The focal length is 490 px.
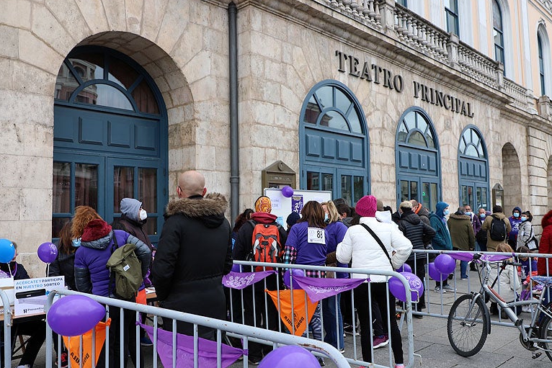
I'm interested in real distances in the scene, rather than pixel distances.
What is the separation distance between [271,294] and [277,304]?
0.14 metres

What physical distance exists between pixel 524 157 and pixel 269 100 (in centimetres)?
1630

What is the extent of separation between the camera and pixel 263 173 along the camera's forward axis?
9.47m

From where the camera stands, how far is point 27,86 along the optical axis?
676 centimetres

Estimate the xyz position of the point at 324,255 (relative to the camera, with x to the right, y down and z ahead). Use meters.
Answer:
(0.58, 0.85, 5.89)

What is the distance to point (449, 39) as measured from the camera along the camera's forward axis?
52.8ft

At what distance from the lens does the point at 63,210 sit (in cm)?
770

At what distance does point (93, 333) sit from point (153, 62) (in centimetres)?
649

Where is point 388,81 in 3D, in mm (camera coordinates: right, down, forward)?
(3028, -2777, 13385)

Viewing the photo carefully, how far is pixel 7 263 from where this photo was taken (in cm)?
507

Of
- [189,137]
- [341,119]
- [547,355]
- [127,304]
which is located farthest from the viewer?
[341,119]

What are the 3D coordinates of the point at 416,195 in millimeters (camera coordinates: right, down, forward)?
(4084, 335, 14484)

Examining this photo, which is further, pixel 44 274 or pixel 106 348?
pixel 44 274

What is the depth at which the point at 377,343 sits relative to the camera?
5702mm

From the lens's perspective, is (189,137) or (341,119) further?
(341,119)

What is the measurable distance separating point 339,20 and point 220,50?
10.8 ft

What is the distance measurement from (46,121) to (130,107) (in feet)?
6.85

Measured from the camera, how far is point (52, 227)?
24.0 ft

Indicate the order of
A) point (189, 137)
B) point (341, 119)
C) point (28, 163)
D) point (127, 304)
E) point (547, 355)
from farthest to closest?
point (341, 119)
point (189, 137)
point (28, 163)
point (547, 355)
point (127, 304)

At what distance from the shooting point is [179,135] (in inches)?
358

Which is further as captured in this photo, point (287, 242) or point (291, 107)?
point (291, 107)

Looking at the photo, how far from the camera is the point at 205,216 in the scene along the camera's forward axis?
3.47m

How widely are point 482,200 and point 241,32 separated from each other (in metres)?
12.6
